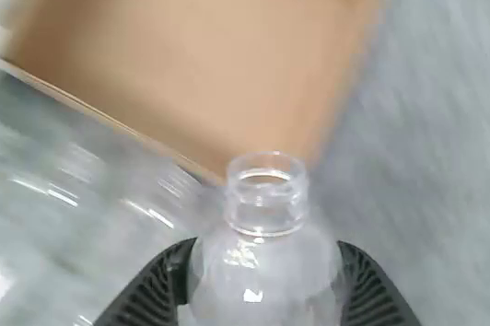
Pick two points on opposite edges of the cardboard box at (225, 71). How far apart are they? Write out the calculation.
Physical size: about 20.2 cm
Opposite edges: (10, 71), (350, 71)
Size in pixels = 350 - 10 = 340 px
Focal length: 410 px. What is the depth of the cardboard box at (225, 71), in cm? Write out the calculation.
Depth = focal length * physical size / size in pixels = 410 * 20.2 / 340 = 24.4 cm
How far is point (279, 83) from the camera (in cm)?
27.1
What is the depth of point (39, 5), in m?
0.239
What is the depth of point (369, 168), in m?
0.273
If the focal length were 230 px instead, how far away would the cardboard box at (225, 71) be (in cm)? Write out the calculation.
Depth = focal length * physical size / size in pixels = 230 * 20.2 / 340 = 13.7 cm
